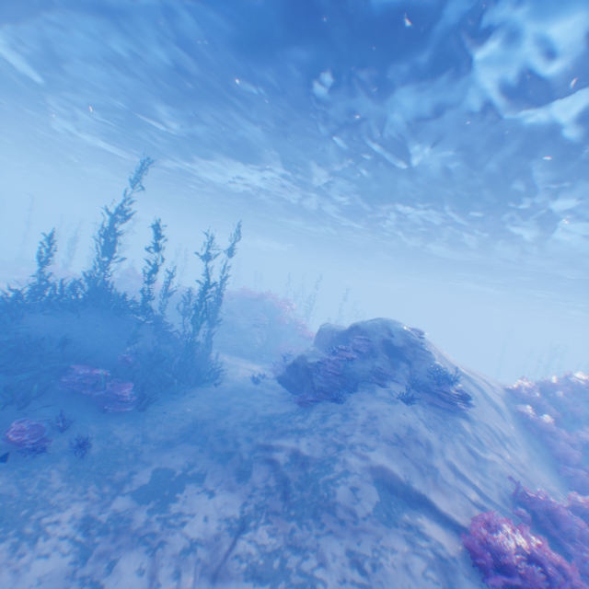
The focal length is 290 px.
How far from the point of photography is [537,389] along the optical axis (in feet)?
40.7

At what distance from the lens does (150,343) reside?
1271 cm

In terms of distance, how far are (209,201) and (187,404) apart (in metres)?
27.3

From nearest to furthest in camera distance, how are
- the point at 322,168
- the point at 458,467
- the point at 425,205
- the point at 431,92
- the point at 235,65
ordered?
the point at 458,467 < the point at 431,92 < the point at 235,65 < the point at 322,168 < the point at 425,205

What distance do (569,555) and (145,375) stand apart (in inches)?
524

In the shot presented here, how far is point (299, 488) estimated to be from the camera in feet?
22.7

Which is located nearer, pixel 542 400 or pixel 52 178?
pixel 542 400

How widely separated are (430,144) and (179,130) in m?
14.3

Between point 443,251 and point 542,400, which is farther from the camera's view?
point 443,251

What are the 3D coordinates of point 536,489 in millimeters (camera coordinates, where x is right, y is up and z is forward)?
(6351, -5117, 7742)

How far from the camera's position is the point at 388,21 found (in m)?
8.18

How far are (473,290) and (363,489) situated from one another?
46.3m

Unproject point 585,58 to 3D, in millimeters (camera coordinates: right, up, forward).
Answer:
(7708, 6247, 7793)

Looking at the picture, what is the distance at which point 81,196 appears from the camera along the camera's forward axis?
53.9m

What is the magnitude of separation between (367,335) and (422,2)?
1016cm

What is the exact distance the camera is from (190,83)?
13.1 m

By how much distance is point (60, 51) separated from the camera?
13.3m

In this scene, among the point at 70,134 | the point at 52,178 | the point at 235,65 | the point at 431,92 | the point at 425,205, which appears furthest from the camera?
the point at 52,178

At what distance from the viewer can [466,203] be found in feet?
58.0

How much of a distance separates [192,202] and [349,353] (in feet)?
105

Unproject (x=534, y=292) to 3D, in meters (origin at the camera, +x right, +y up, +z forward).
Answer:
(29.08, 0.28, 35.72)

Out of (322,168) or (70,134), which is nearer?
(322,168)

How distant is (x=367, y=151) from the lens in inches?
585
